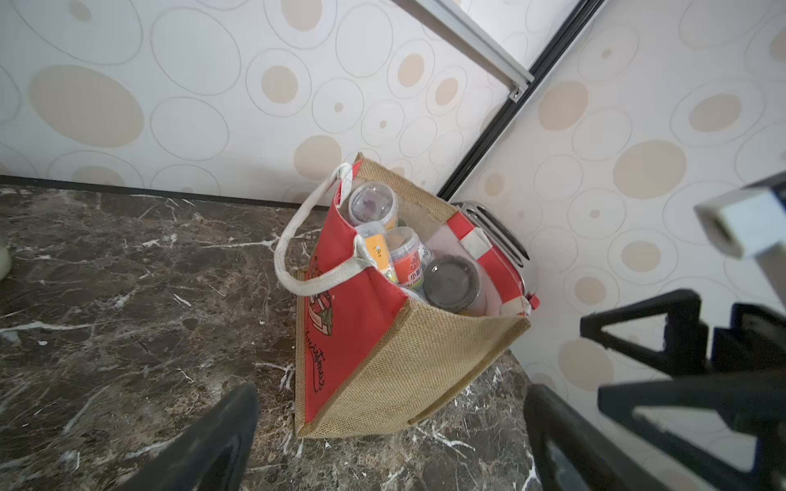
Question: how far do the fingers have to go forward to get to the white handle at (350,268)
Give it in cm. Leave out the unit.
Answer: 15.6

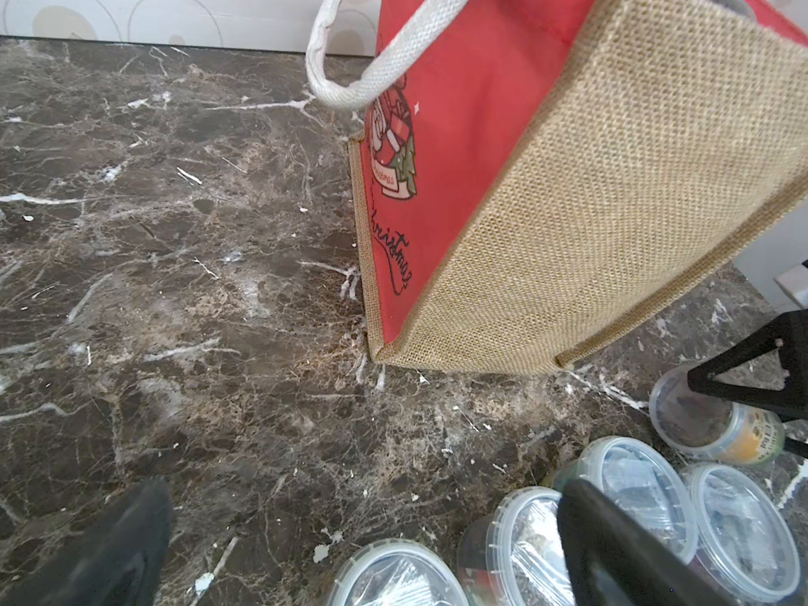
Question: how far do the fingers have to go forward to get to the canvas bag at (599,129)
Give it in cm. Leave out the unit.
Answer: 11.1

